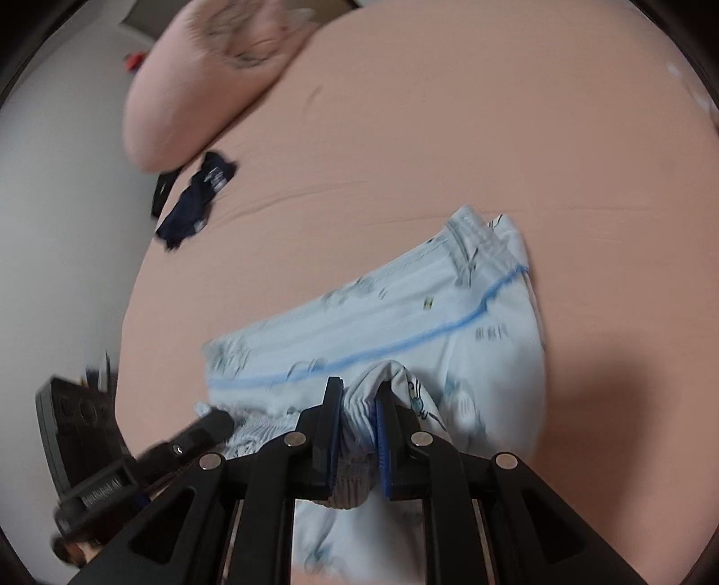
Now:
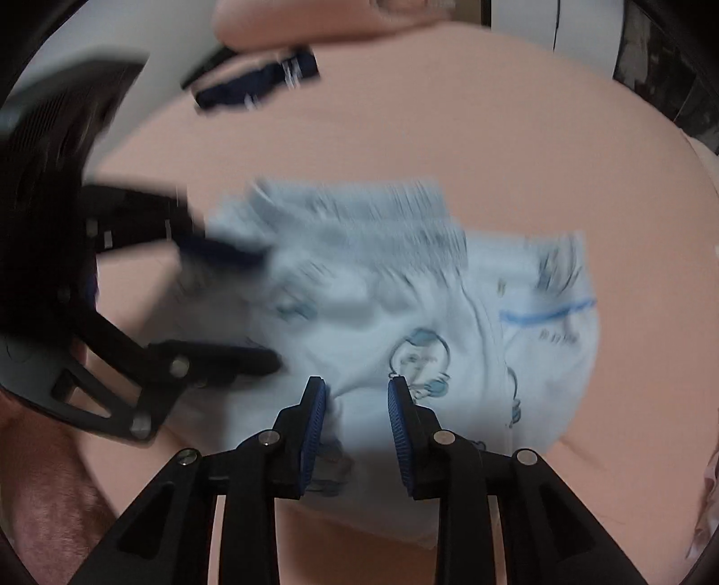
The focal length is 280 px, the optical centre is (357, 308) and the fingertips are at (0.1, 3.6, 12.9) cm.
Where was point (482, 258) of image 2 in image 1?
[401, 282]
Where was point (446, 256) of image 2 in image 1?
[369, 300]
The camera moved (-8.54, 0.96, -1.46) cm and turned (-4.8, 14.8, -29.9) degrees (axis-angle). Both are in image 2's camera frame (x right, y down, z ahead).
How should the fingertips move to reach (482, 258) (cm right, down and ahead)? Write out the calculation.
In image 1: (401, 282)
Lens distortion: too large to triangulate
Depth by eye ≈ 17.1 cm
Right of the camera ≈ 8.3 cm
Down from the camera ≈ -3.4 cm
Offset = (right, down, depth) − fingertips = (8.3, -3.4, 17.1) − (0.1, 3.6, 12.9) = (8.2, -7.0, 4.2) cm
Between the fingers? no
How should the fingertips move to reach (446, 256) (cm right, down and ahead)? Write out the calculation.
In image 1: (369, 300)
Lens distortion: small
Corrected for the turn = (369, 300) rotated by (4.8, -14.8, 29.9) degrees = (308, 265)
Parallax in x = 308 − 446 = -138 px
Pixels from centre = 308 − 357 = -49 px
Depth = (focal length × move right − pixels from centre × move ahead) / parallax = (280 × (-8.54) − (-49) × (-1.46)) / (-138) = (-2391.2 − 71.54) / (-138) = -2462.74 / (-138) = 17.8 cm
Right of the camera ≈ 6.0 cm
Down from the camera ≈ -3.5 cm
Offset = (right, down, depth) − fingertips = (6.0, -3.5, 17.8) − (0.1, 3.6, 12.9) = (5.9, -7.1, 4.9) cm
Between the fingers? no
